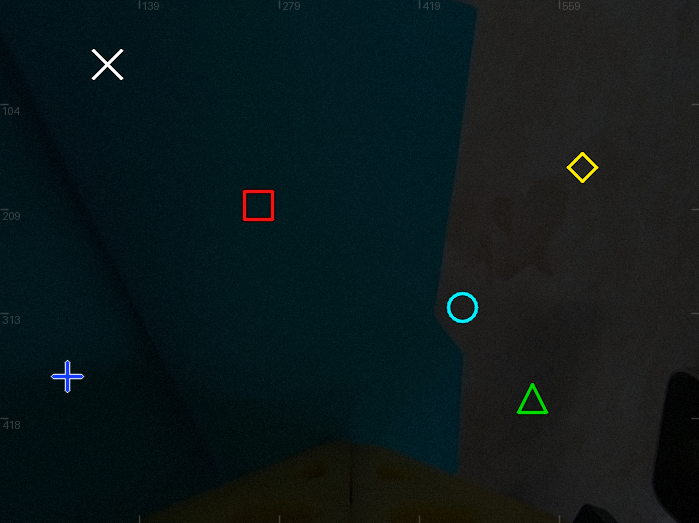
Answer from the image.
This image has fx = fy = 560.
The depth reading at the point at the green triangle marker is 6.8 in.
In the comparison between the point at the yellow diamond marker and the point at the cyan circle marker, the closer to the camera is the point at the cyan circle marker.
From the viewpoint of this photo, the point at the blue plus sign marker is 2.5 in away.
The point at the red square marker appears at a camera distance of 2.7 in.
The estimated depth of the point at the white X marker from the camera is 2.1 in.
